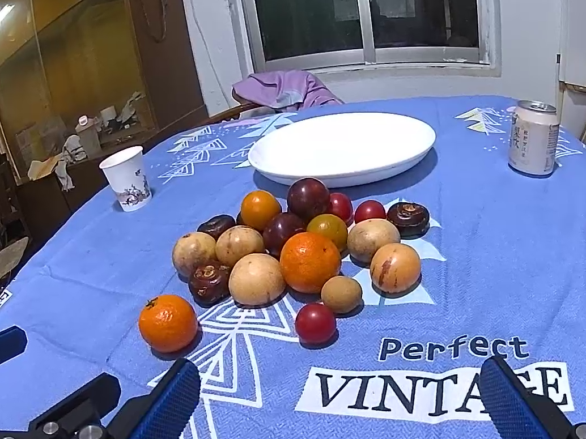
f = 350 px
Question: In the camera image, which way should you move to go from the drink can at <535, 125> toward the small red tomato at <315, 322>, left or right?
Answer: left

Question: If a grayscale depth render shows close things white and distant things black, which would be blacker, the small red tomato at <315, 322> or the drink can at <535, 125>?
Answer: the drink can

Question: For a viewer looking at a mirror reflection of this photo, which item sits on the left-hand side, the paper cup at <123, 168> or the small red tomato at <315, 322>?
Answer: the small red tomato

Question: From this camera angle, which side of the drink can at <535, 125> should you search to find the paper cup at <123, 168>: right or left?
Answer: left

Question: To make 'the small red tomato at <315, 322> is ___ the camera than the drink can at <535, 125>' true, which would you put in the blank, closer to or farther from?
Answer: closer to

